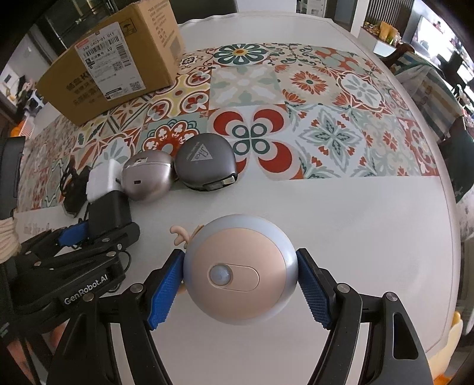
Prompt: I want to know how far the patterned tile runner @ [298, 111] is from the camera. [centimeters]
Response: The patterned tile runner @ [298, 111] sits about 18.6 cm away.

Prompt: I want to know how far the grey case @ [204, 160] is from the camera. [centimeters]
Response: The grey case @ [204, 160] sits about 14.6 cm away.

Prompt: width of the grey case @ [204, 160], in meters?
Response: Around 0.053 m, I'd say.

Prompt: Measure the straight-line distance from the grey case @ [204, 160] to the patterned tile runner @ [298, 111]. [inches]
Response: My estimate is 5.0 in.

